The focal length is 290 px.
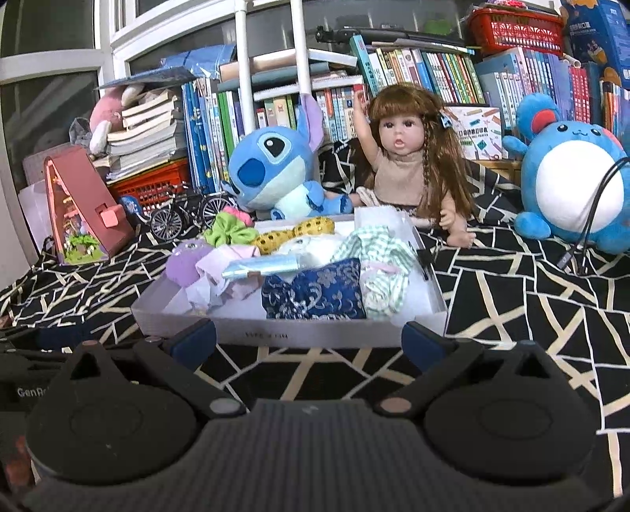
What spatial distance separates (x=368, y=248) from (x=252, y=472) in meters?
0.247

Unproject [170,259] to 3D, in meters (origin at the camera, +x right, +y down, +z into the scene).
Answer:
(-0.170, 0.011, 0.328)

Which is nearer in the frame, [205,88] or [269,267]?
[269,267]

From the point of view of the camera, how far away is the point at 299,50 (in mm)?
412

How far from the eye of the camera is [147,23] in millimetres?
555

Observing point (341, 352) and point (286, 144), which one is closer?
point (341, 352)

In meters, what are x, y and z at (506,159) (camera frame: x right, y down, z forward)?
(0.358, -0.167, 0.434)

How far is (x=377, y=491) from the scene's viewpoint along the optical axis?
3.3cm

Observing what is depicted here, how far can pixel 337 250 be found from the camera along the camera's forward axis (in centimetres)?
29.1

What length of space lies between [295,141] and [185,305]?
0.890 feet

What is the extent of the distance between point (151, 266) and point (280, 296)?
28.6 centimetres

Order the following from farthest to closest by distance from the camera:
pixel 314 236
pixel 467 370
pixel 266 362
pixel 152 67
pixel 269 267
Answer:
pixel 152 67
pixel 314 236
pixel 269 267
pixel 266 362
pixel 467 370

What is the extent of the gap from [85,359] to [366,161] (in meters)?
0.459

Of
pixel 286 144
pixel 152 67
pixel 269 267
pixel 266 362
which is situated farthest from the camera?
pixel 152 67

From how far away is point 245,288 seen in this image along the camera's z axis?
311 millimetres

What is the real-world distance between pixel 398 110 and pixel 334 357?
1.029 ft

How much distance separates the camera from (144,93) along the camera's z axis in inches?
19.40

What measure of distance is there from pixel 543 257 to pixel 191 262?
1.420ft

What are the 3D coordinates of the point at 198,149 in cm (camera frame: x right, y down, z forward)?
(-21.9, -19.8, 51.9)

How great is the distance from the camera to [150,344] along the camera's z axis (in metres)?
0.083

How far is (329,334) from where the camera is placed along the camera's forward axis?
0.225 meters

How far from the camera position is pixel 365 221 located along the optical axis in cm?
31.4

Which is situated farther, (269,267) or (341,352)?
(269,267)
